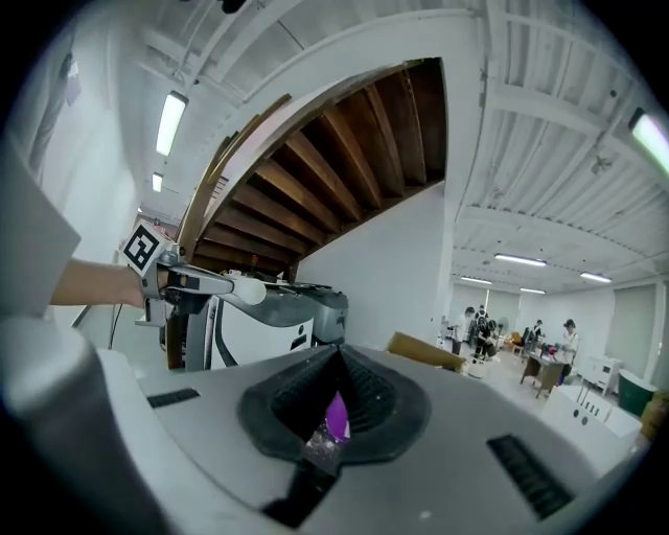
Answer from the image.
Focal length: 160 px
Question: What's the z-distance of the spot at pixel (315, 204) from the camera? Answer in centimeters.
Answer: Somewhere near 140.6 cm.

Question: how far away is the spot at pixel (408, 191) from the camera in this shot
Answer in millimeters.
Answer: The spot at pixel (408, 191) sits about 1545 mm away.

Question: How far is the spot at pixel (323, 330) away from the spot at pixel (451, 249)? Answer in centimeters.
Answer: 197.3 cm or so.

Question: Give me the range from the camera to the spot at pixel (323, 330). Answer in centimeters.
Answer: The depth is 126.0 cm.

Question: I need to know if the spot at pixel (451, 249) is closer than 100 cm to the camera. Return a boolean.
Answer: False

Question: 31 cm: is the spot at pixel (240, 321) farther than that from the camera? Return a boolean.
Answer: True

